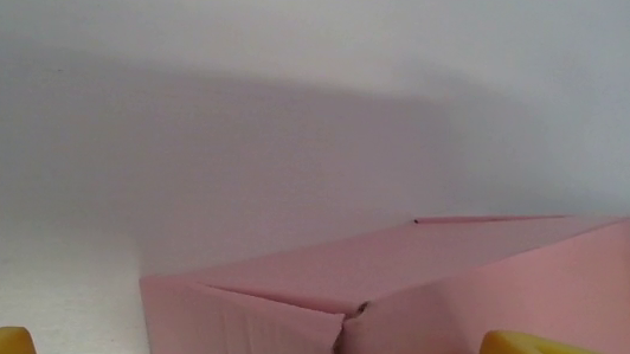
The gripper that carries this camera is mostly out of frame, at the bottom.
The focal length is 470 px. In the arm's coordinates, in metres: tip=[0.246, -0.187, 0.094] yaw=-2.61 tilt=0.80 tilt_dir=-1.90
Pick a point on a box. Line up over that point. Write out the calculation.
Box: pixel (354, 336)
Where the gripper would land: (265, 353)
Error right in the picture ≈ 0.001 m
Error up in the picture ≈ 0.008 m
Picture right, in the arm's axes = (cos(yaw), sin(yaw)) = (cos(-2.61), sin(-2.61)) = (-0.862, -0.507)
Picture up, in the arm's axes = (-sin(yaw), cos(yaw)) = (0.507, -0.862)
Move = error right × picture right + error up × picture up = 0.001 × (-0.862, -0.507) + 0.008 × (0.507, -0.862) = (0.003, -0.007) m
Goal = tip + move = (0.246, -0.187) + (0.003, -0.007) = (0.249, -0.194) m
Distance to move = √(0.003² + (-0.007)²) = 0.008 m
Lined up before moving (within 0.02 m)? 0.008 < 0.02, so yes
